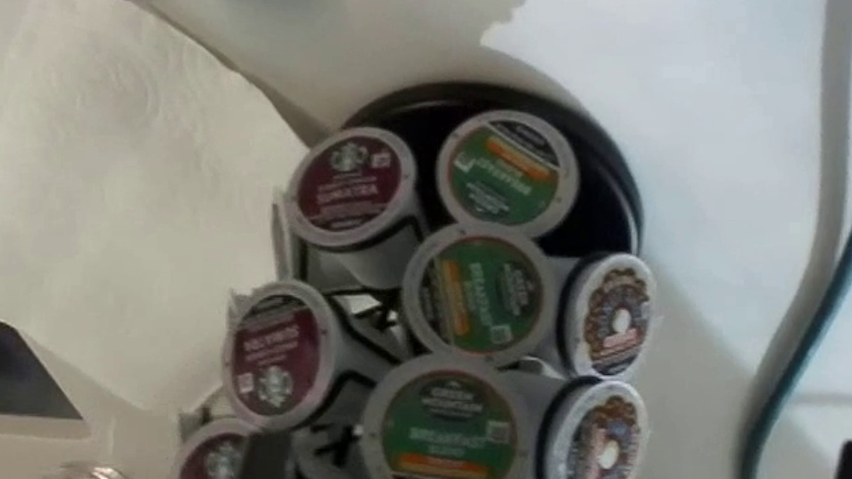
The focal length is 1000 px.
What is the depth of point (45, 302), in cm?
54.6
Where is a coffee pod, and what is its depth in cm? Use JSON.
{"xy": [306, 359], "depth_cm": 29.1}
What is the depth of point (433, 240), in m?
0.314
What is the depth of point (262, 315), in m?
0.299
